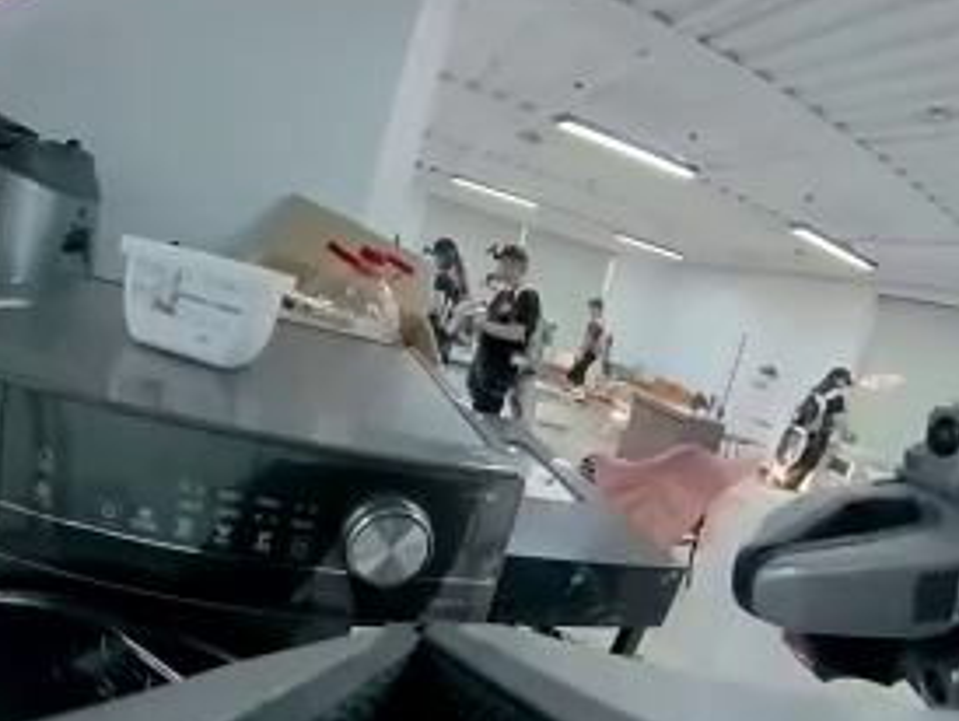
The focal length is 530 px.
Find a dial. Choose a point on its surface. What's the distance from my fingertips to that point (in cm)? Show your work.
Where the fingertips would meet: pixel (443, 594), depth: about 11.0 cm
Dial: pixel (383, 544), depth: about 36.0 cm
Ahead = object depth - fingertip depth = 36.0 - 11.0 = 25.0 cm
Right of the fingertips: about -2.5 cm
Down from the fingertips: about 8.3 cm
Total distance = sqrt(ahead^2 + right^2 + down^2) = sqrt(25.0^2 + (-2.5)^2 + 8.3^2) = 26.5 cm
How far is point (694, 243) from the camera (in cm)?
535.3
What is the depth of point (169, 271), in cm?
46.6
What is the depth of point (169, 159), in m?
1.538
